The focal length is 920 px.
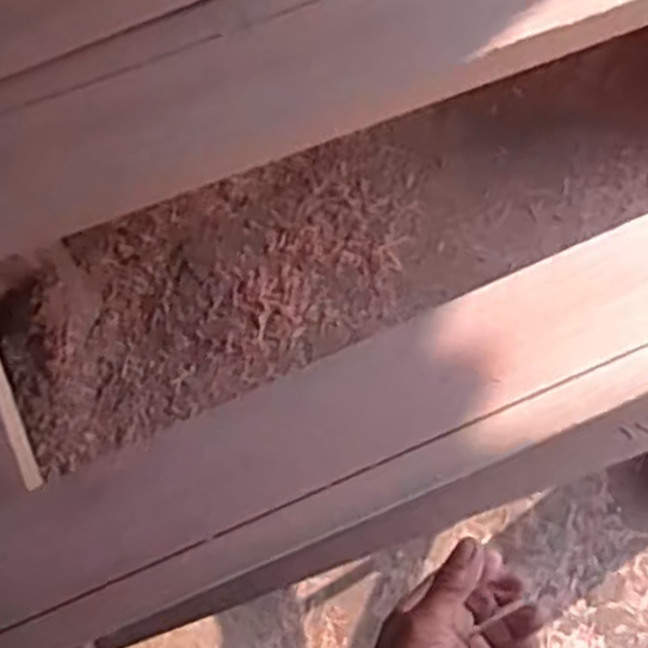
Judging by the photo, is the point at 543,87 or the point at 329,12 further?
the point at 543,87

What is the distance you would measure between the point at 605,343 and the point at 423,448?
144 millimetres

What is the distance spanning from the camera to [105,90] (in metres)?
0.70

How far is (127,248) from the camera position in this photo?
146.3 cm

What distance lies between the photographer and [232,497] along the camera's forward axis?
63.2 cm

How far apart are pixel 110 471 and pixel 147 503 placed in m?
0.04

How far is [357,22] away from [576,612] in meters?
0.96

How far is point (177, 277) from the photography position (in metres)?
1.47

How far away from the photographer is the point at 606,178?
144.1cm

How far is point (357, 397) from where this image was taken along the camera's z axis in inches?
24.85

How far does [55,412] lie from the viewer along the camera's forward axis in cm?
143.7

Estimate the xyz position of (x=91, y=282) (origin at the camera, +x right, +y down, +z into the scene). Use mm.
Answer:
(-354, -60, 1442)

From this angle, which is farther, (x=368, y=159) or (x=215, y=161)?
(x=368, y=159)

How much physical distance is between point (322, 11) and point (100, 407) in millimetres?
901

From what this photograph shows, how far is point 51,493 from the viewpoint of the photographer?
64.6cm

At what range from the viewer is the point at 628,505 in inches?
51.97

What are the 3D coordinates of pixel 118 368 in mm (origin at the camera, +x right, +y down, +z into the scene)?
(-317, 72, 1451)

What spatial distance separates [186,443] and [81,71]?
28.0cm

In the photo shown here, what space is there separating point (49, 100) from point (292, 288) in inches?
30.63

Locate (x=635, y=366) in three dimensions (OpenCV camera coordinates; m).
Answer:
(0.211, 0.030, 0.611)
